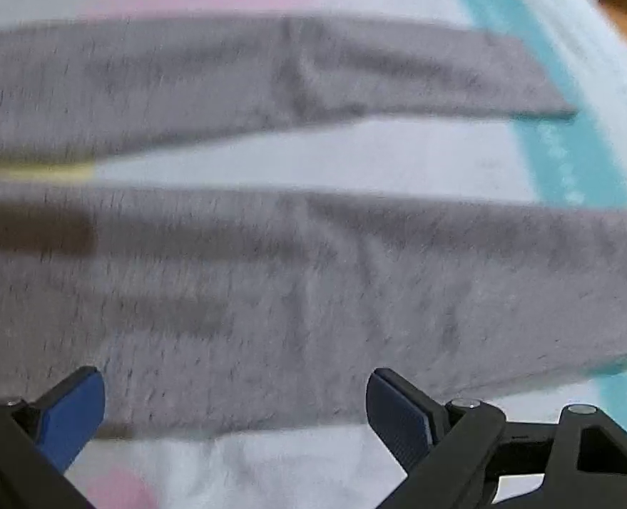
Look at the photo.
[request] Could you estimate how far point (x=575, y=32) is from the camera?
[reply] Close to 0.602 metres.
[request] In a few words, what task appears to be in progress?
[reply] Handling or folding a garment
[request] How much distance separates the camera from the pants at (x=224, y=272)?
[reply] That's 0.337 metres.
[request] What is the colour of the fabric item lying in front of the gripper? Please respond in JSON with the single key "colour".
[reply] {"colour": "grey"}
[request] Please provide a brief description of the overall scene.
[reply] A grey, speckled piece of fabric resembling a pair of trousers is spread out on a mostly white surface with teal, pink and yellow areas. Two dark gripper fingers, one showing a blue pad, extend into view from the bottom of the image.
